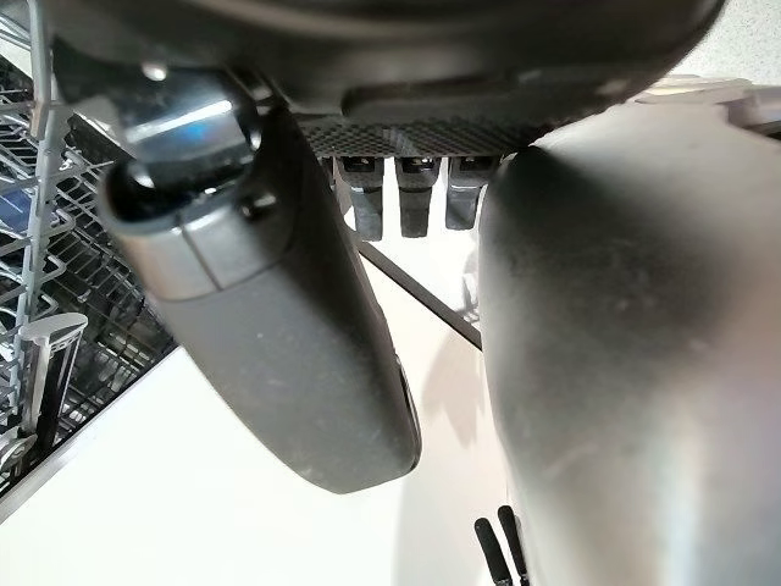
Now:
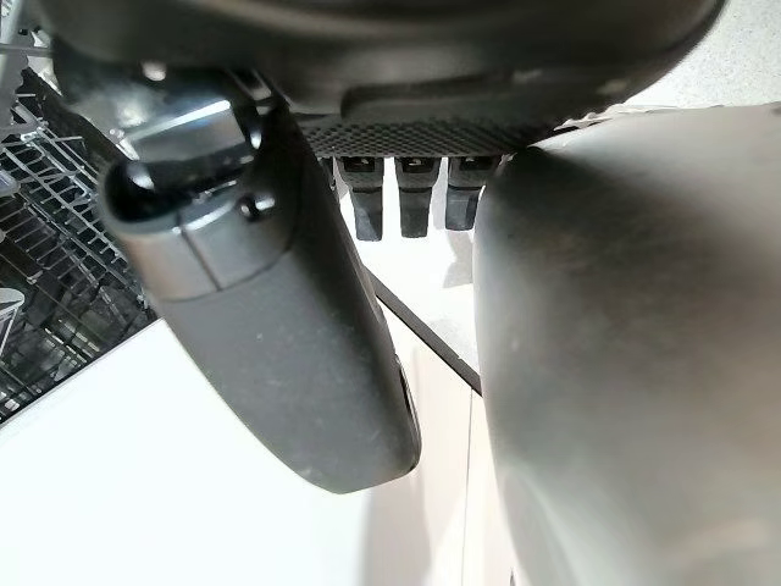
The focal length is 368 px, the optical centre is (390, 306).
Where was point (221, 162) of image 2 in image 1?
on the gripper
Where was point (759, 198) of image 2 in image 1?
[718, 209]
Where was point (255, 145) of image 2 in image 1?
on the gripper
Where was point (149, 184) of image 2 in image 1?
on the gripper
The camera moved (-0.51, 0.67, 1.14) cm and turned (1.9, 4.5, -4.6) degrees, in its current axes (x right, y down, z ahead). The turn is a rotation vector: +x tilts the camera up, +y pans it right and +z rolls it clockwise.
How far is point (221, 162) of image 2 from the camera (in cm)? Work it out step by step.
Match in image 1: it moves with the camera, so can't triangulate
Depth by eye ≈ 4.7 cm
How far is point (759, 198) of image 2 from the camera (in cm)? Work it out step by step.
Match in image 1: (718, 209)
Lens distortion: small
Without the rotation = (718, 209) rotated by (-1.9, -4.5, 4.6) degrees = (673, 251)
Shift in x = 673 - 759 = -86 px
Pixels from centre = 673 - 390 = 283 px
Depth = (focal length · move right - pixels from centre · move ahead) / shift = (368 · (-0.51) - 283 · 1.14) / (-86) = (-187.68 - 322.62) / (-86) = -510.3 / (-86) = 5.9 cm
